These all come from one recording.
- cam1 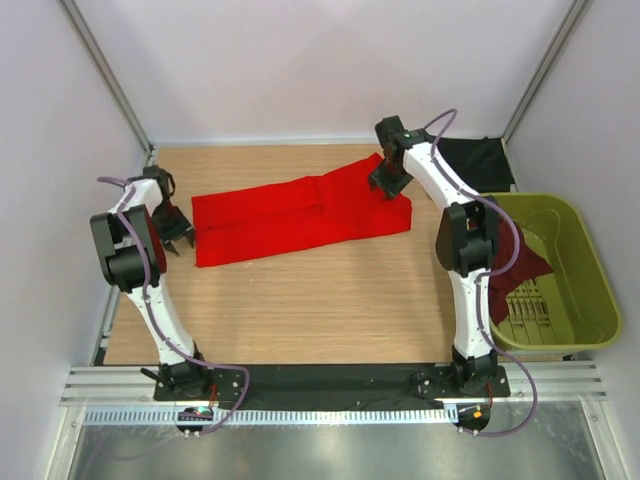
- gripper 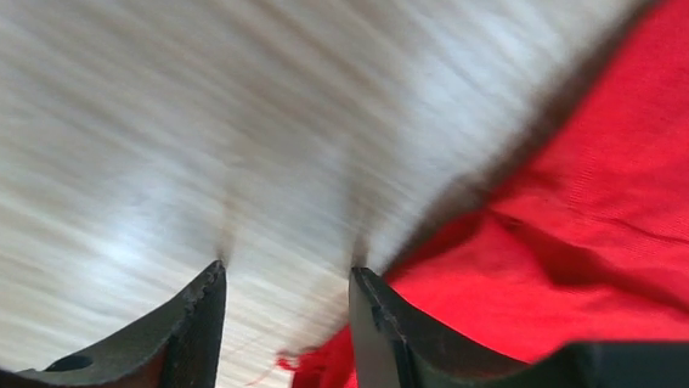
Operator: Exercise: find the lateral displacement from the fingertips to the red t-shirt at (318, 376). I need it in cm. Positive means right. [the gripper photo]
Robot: +1.0
